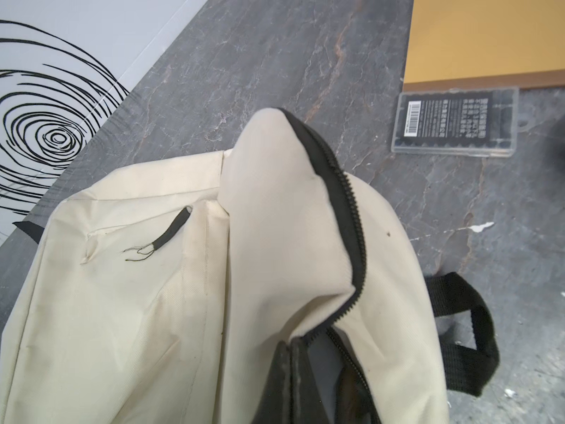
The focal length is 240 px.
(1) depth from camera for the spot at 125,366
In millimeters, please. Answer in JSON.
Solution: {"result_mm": 213}
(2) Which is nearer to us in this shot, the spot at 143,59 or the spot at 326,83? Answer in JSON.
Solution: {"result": "spot at 326,83"}
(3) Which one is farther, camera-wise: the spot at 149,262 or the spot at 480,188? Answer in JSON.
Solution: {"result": "spot at 149,262"}
